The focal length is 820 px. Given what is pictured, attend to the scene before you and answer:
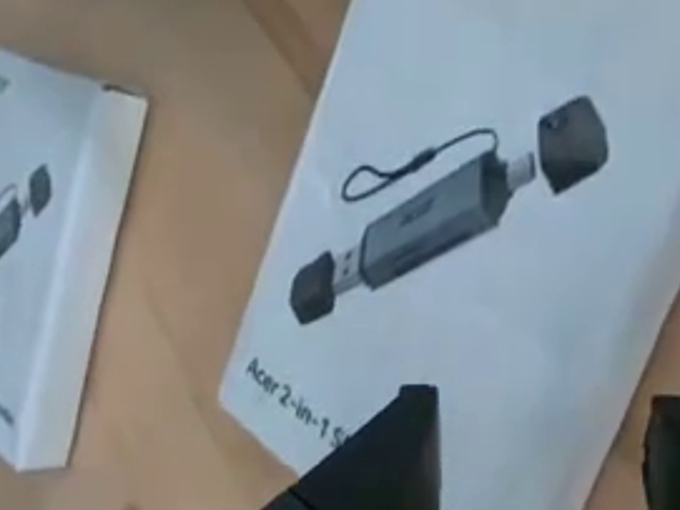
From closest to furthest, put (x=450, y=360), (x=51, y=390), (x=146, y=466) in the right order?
(x=450, y=360), (x=146, y=466), (x=51, y=390)

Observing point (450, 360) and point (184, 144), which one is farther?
point (184, 144)

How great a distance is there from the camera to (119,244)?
25.2cm

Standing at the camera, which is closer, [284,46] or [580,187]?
[580,187]

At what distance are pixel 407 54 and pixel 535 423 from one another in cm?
7.2

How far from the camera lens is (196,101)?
0.230m

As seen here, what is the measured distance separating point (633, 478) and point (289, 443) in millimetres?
70

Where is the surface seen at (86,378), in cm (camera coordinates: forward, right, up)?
(25.9, -7.5, -3.7)

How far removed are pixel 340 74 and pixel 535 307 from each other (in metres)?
0.068

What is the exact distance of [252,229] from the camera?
0.207 meters

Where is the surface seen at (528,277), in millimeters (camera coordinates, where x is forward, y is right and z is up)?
(127, 30, -4)

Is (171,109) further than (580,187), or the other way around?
(171,109)

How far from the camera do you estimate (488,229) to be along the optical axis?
0.441 feet

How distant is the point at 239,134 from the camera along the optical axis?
0.215m

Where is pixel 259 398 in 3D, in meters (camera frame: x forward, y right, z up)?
(0.175, -0.016, -0.030)

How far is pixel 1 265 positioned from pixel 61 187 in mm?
41

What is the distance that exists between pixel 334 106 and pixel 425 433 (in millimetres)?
92

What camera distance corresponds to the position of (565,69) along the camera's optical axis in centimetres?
12.7

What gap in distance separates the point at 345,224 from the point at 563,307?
0.053 meters

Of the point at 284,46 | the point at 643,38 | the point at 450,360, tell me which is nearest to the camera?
the point at 643,38

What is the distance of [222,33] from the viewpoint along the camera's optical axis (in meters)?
0.224

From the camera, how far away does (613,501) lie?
0.130 metres

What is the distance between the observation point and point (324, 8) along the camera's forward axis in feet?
0.640
